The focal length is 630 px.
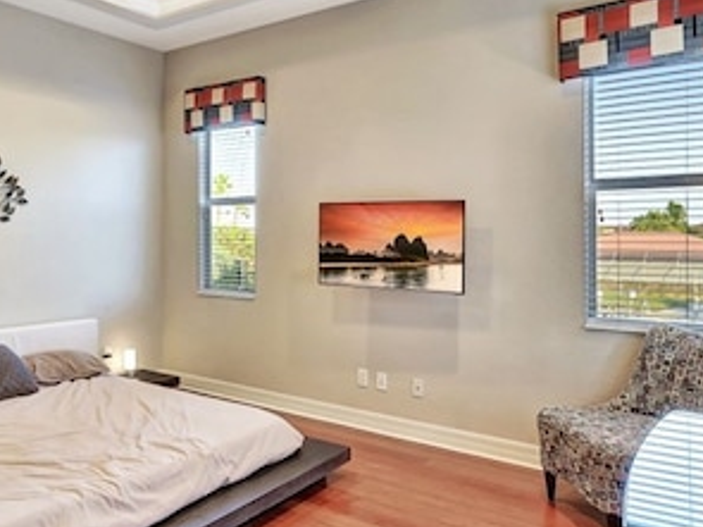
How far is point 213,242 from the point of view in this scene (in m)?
5.61

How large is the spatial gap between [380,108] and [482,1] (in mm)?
948

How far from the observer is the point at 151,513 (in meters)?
2.59

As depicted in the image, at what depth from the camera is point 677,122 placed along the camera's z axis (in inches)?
155

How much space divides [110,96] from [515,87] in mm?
3255

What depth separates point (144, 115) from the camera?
5526 millimetres

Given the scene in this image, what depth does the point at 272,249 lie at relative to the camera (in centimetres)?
523

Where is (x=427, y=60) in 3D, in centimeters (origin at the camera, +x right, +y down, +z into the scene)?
(47, -142, 453)

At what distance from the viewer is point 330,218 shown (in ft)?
15.8

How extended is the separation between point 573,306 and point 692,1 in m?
1.76

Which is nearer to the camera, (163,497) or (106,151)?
(163,497)

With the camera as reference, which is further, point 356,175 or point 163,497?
point 356,175

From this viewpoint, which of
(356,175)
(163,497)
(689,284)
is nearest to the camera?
(163,497)

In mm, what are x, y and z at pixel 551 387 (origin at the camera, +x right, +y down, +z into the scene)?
(1165, 758, 4201)

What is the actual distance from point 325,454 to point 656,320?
2030 mm

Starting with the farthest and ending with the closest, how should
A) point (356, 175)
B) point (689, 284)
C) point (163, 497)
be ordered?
point (356, 175), point (689, 284), point (163, 497)

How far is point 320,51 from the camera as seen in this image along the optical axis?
4943mm

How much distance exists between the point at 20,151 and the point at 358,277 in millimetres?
2747

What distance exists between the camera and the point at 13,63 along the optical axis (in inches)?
169

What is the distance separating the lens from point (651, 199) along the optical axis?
4000mm

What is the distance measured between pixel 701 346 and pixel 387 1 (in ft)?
9.69

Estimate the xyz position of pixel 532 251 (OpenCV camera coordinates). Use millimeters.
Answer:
(1072, -81, 4246)

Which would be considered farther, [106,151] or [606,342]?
[106,151]
